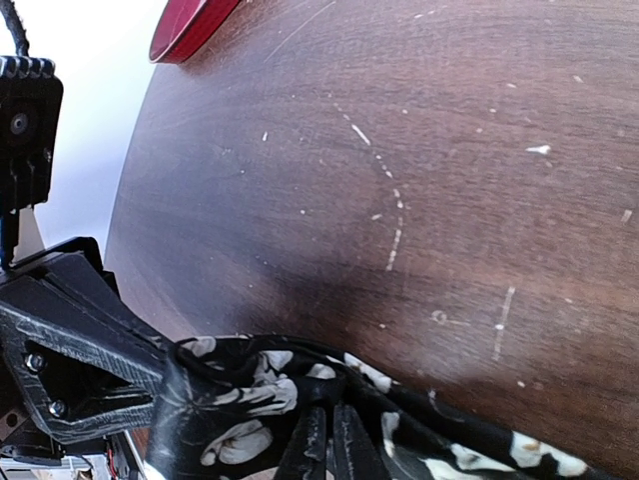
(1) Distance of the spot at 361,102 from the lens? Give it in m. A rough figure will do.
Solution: 0.12
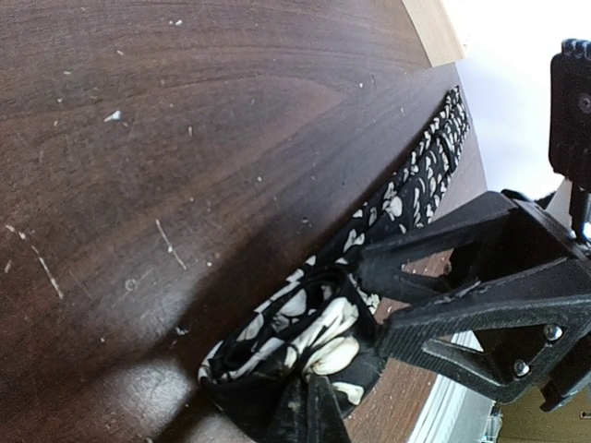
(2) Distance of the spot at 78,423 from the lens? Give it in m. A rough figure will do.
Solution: 0.06
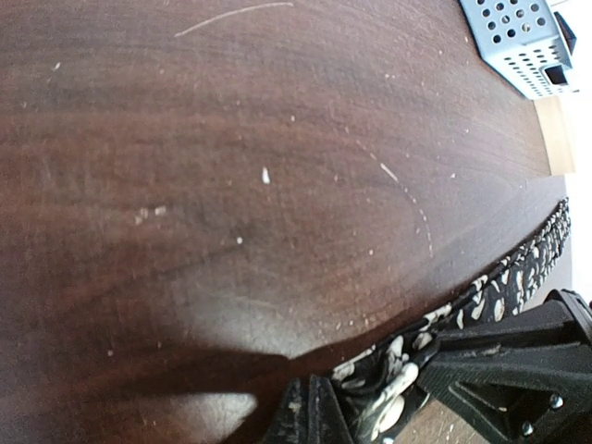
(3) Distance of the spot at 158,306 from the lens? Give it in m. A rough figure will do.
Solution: 0.07
